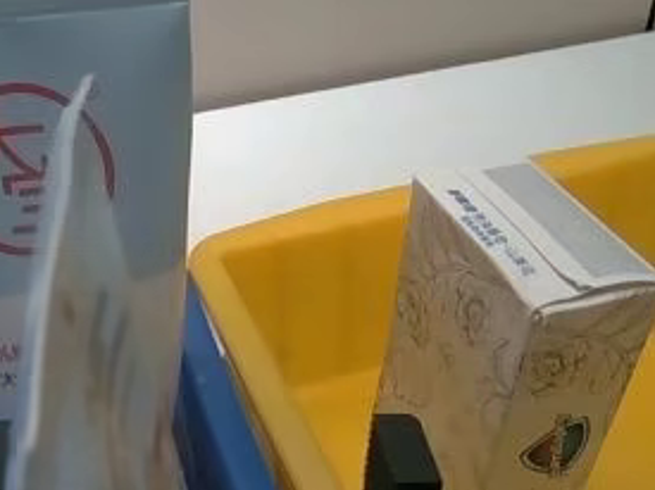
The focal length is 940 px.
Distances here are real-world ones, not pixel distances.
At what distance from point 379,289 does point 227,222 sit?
11.7 cm

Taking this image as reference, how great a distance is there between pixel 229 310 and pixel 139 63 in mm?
108

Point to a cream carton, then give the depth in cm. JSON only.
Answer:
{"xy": [515, 327], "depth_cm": 21.7}

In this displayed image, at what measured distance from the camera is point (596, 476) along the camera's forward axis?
31.2cm

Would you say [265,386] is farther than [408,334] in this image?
No

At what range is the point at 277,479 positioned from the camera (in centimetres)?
22.5

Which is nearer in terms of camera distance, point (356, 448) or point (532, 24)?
point (356, 448)

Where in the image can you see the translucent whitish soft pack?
(86, 434)

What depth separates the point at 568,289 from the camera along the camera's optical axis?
212 mm

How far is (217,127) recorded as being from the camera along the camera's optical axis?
483 mm

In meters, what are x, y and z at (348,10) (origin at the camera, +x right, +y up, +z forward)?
(0.009, 0.121, 0.513)

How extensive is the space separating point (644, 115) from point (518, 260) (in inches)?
13.19

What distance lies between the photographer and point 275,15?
0.49 m

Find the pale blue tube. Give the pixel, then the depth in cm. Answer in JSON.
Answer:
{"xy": [3, 124], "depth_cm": 16.5}

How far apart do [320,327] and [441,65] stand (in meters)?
0.28

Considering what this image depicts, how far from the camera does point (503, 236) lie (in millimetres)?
227

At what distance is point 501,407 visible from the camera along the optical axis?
229 millimetres

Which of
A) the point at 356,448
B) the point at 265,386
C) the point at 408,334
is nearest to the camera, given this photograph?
the point at 265,386

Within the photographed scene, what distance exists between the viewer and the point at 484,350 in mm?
232

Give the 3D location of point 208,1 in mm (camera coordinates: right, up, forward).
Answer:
(-60, 120, 473)
